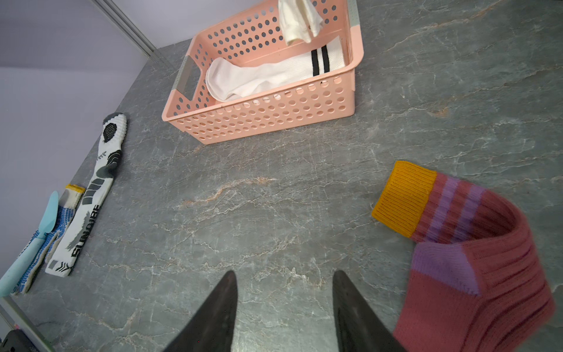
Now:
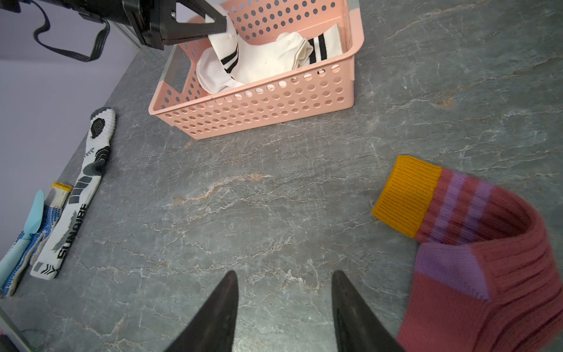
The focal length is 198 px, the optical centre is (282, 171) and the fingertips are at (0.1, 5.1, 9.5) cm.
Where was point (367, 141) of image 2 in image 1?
[367, 147]
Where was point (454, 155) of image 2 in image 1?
[448, 161]
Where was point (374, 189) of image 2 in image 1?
[373, 192]
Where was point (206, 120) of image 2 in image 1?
[215, 126]
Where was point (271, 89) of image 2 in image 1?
[277, 98]
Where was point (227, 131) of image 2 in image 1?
[235, 137]
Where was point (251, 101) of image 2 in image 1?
[258, 108]
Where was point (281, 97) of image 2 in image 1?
[286, 105]
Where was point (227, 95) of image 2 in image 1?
[236, 103]
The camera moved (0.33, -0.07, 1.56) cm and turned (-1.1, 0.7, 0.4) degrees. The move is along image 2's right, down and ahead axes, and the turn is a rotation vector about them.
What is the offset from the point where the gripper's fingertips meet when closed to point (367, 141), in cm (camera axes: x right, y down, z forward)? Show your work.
In image 1: (367, 147)
Lens distortion: small
Without the rotation = (367, 147) rotated by (1.1, -0.7, -0.4) degrees = (364, 143)
Shift in x = 364 - 367 = -3 px, too small to triangulate
Depth ≈ 24.0 cm
Right of the camera ≈ 10.3 cm
Down from the camera ≈ -3.4 cm
From the fingertips = (right, down, depth) - fingertips = (10.3, -3.4, 24.0) - (0.1, 5.1, 9.5) = (10.2, -8.5, 14.5) cm
Between the fingers? no
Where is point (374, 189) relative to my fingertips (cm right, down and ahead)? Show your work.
In image 1: (373, 192)
Lens distortion: small
Without the rotation = (373, 192) rotated by (1.1, -0.7, -0.4) degrees = (370, 187)
Shift in x = 370 - 374 = -4 px, too small to triangulate
Depth ≈ 21.6 cm
Right of the camera = (x - centre x) * depth / focal length = (374 - 282) * 21.6 / 198 = 10.0 cm
Down from the camera = (y - centre y) * depth / focal length = (189 - 171) * 21.6 / 198 = 2.0 cm
From the fingertips = (right, down, depth) - fingertips = (10.0, 2.0, 21.6) - (0.1, 5.1, 9.5) = (9.9, -3.1, 12.1) cm
Between the fingers? no
